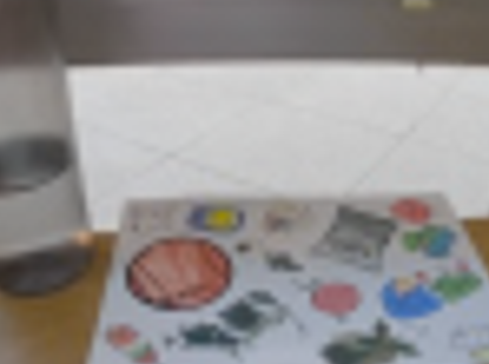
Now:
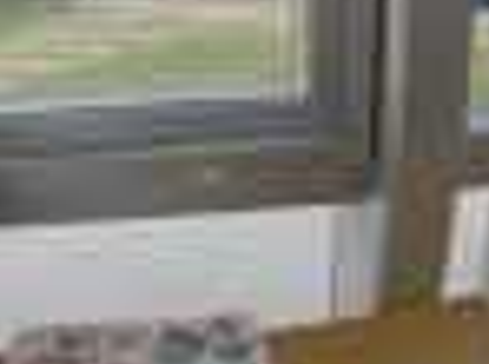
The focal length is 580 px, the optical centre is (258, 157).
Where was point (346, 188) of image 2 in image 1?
out of view
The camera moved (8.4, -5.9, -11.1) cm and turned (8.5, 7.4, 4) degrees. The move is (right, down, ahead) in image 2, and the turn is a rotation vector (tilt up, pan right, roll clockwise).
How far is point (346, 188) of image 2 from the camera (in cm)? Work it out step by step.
Match in image 1: out of view, so can't triangulate
Estimated depth ≈ 51.5 cm
